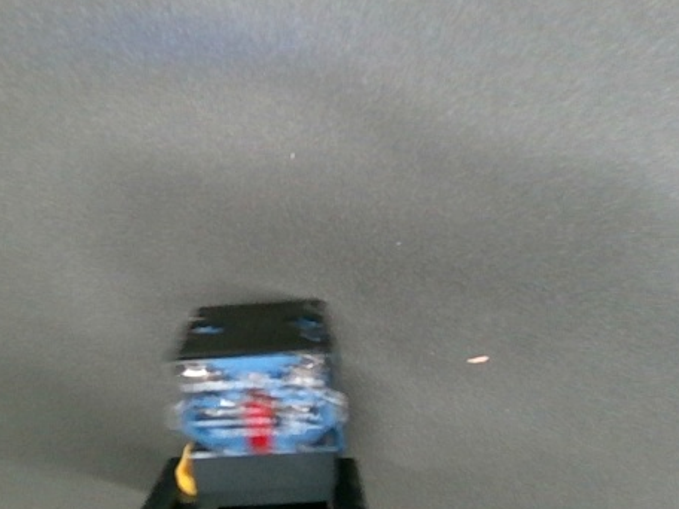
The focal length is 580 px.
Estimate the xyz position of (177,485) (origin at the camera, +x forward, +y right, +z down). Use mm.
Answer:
(138, -40, 58)

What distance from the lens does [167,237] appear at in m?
0.14

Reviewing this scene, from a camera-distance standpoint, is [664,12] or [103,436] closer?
[664,12]

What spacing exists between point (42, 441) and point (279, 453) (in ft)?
0.26

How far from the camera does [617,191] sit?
136 millimetres

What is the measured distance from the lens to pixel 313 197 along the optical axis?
135 mm

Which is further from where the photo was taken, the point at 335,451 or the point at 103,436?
the point at 103,436

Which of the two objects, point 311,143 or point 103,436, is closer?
point 311,143

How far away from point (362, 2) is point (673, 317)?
10.5cm

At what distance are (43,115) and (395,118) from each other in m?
0.08

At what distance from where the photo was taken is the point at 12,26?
0.404 feet

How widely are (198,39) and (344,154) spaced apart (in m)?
0.04

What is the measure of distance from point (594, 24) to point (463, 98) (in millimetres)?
29

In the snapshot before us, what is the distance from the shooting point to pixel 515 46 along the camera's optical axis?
0.13 meters

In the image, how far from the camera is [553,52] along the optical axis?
127mm

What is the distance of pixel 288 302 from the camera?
0.14 metres

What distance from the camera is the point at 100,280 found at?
0.463 ft

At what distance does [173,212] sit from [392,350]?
0.211 feet

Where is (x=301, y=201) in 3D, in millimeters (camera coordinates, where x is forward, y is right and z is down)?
(136, -9, -12)

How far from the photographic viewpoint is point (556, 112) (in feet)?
0.43

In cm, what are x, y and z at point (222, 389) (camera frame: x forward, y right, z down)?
(12.2, -2.5, 2.9)
